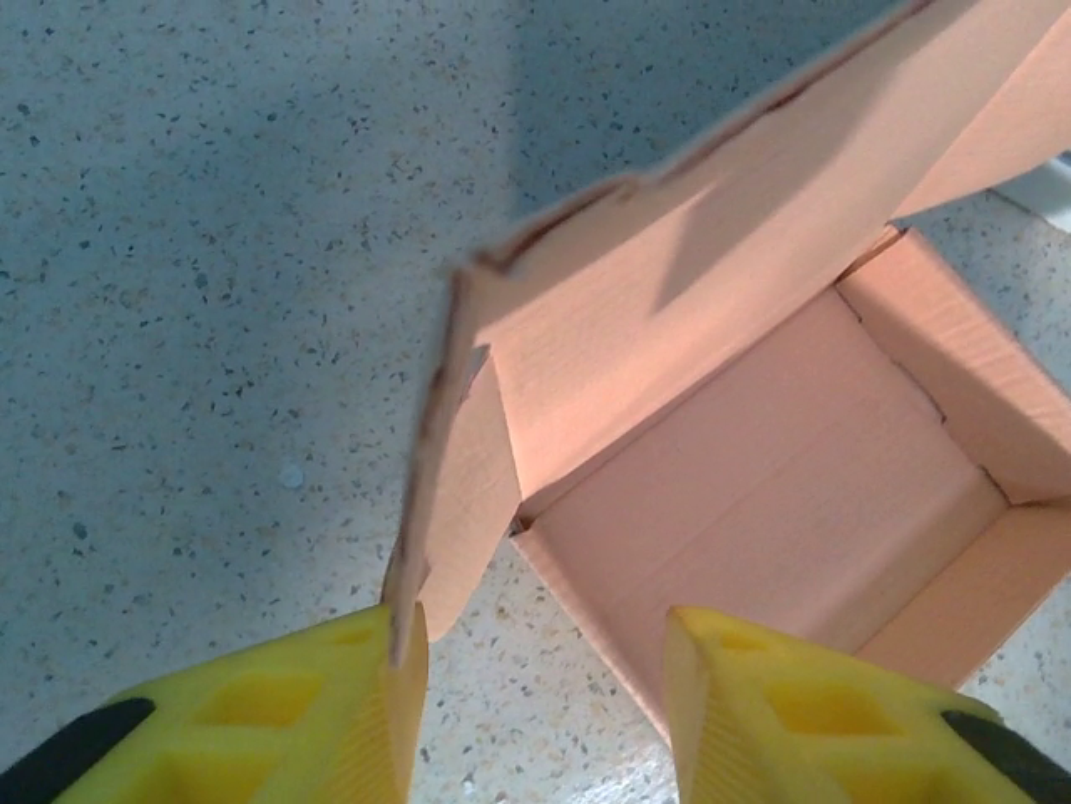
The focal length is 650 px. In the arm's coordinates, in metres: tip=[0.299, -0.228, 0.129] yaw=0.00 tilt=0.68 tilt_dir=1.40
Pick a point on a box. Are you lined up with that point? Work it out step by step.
Box: pixel (720, 392)
Spot straight below the gripper: (496, 582)
Offset right in the picture ≈ 0.076 m
Offset up in the picture ≈ 0.062 m
Picture right, in the arm's axes = (cos(yaw), sin(yaw)) = (cos(0.00), sin(0.00)) = (1.000, 0.000)
Picture up, in the arm's axes = (-sin(yaw), cos(yaw)) = (0.000, 1.000)
Move = offset right * picture right + offset up * picture up = 0.076 * (1.000, 0.000) + 0.062 * (0.000, 1.000) = (0.076, 0.062) m
New position = tip + move = (0.299, -0.228) + (0.076, 0.062) = (0.375, -0.166) m
Distance to move = sqrt(0.076^2 + 0.062^2) = 0.098 m
Lined up (within 0.02 m)? 0.098 >= 0.02, so no
